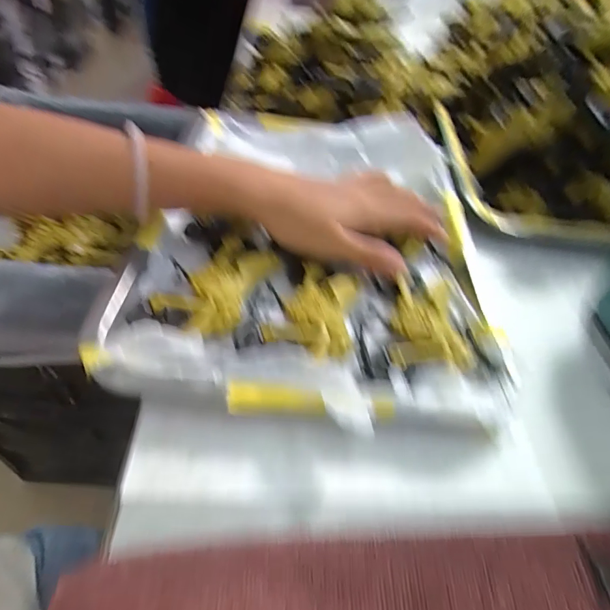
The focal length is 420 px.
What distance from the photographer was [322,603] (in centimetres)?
18.3

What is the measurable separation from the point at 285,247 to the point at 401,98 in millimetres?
258

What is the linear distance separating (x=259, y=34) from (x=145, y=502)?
21.95 inches

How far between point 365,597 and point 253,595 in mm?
50

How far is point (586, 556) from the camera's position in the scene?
0.669 feet

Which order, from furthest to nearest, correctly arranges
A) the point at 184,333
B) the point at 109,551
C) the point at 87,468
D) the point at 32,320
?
the point at 87,468
the point at 32,320
the point at 184,333
the point at 109,551

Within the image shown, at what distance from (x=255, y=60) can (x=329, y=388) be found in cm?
56.0

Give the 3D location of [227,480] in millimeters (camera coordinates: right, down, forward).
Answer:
(-41, 92, 218)

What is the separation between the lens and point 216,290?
0.902 ft

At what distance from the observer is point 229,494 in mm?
215

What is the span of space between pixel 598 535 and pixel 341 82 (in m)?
0.458

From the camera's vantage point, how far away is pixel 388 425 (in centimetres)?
23.1

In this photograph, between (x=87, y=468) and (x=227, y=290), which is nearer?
(x=227, y=290)

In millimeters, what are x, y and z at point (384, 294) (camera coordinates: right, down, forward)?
(57, -8, 301)

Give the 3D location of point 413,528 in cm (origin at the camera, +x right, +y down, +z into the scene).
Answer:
(5.4, 11.2, 20.9)

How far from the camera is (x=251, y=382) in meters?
0.230

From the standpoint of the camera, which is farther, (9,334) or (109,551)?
(9,334)

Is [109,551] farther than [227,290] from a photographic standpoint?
No

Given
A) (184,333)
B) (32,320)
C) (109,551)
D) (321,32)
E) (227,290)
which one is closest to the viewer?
(109,551)

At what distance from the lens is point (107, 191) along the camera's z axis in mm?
295

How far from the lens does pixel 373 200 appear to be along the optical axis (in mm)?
315

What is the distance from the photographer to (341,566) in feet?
0.633

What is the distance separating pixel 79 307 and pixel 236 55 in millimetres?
435
